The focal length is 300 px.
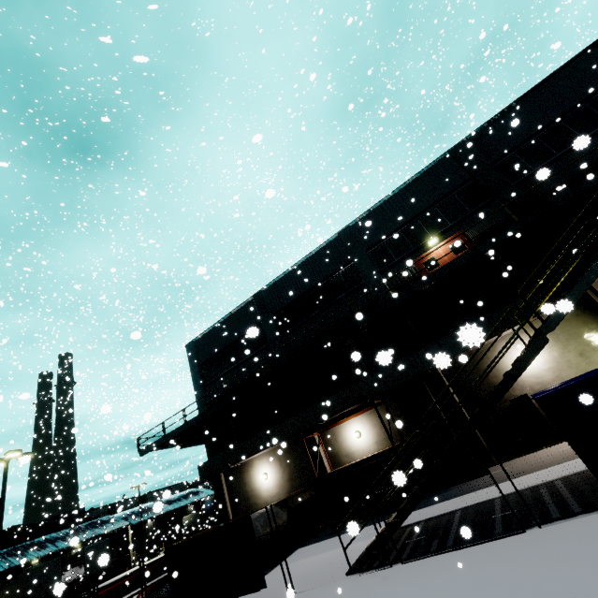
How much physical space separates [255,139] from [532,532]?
8.96 meters

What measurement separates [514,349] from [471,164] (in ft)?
33.9

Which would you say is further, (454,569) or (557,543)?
(454,569)

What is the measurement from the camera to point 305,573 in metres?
9.91

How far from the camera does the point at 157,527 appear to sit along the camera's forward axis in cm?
5956

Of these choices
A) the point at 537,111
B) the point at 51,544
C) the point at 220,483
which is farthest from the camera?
the point at 51,544

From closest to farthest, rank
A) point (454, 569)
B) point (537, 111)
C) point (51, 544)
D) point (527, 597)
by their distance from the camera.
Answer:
point (527, 597) → point (454, 569) → point (537, 111) → point (51, 544)

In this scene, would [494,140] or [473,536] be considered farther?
[494,140]

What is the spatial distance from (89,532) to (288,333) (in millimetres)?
48698

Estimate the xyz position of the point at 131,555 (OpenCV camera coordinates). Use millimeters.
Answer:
(-24684, 37720, 44083)

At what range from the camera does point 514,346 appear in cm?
1390

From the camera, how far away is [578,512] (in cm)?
634

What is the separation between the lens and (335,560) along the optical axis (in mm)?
9900

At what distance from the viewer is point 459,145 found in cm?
1741

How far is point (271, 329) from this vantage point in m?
21.3

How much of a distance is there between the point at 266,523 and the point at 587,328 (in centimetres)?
1617

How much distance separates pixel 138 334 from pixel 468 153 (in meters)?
19.5

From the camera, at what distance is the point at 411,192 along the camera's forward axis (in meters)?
18.5

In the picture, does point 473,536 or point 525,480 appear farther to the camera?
point 525,480

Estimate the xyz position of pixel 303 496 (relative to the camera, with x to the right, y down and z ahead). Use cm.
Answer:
(23, 1062, 1611)

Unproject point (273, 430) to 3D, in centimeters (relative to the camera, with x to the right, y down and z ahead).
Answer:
(-154, 786, 1795)

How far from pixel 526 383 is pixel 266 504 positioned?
15947mm

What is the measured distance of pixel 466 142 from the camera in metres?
17.2
